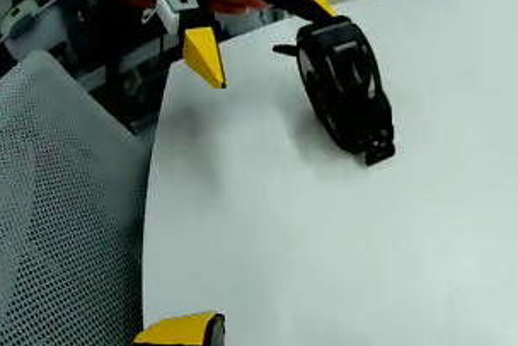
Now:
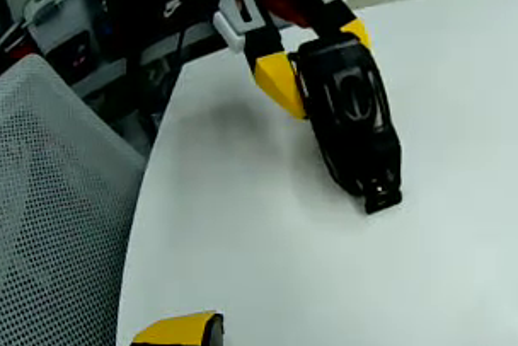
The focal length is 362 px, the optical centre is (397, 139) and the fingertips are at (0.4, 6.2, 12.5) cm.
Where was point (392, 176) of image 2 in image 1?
[386, 133]
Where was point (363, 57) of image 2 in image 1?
[357, 33]
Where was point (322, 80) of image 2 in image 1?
[324, 53]
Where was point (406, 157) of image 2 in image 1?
[395, 118]
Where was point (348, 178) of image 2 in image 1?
[348, 136]
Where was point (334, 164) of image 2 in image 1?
[335, 125]
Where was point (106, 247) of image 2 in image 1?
[118, 236]
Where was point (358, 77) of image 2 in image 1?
[355, 49]
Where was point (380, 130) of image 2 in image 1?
[373, 95]
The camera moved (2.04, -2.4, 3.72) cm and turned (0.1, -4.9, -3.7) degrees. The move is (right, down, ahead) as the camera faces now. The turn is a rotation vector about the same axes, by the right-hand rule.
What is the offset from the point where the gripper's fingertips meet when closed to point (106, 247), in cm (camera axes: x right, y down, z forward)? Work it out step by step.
Same point in image 1: (118, 236)
Lens distortion: too large to triangulate
Depth by eye ≈ 21.0 cm
Right of the camera ≈ -23.2 cm
Down from the camera ≈ 8.6 cm
From the fingertips = (right, down, depth) − fingertips = (-23.2, 8.6, 21.0) − (0.4, 6.2, 12.5) = (-23.6, 2.4, 8.5) cm
Would the fingertips close on that exact spot? no
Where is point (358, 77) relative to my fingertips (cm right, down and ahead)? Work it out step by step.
Same point in image 1: (355, 49)
Lens distortion: small
Corrected for the turn = (355, 49) rotated by (-0.1, 4.9, 3.7) degrees = (392, 49)
Disparity in x = 392 − 358 = 34 px
Pixels from centre = 392 − 397 = -5 px
Depth = (focal length × move right − pixels from centre × move ahead) ÷ disparity = (362 × 2.04 − (-5) × 3.72) ÷ 34 = (738.48 − (-18.6)) ÷ 34 = 757.08 ÷ 34 = 22.3 cm
Right of the camera = (x − centre x) × depth ÷ focal length = (358 − 397) × 22.3 ÷ 362 = -2.4 cm
Down from the camera = (y − centre y) × depth ÷ focal length = (77 − 139) × 22.3 ÷ 362 = -3.8 cm
From the fingertips = (right, down, depth) − fingertips = (-2.4, -3.8, 22.3) − (0.4, 6.2, 12.5) = (-2.8, -10.0, 9.8) cm
Would the fingertips close on that exact spot? no
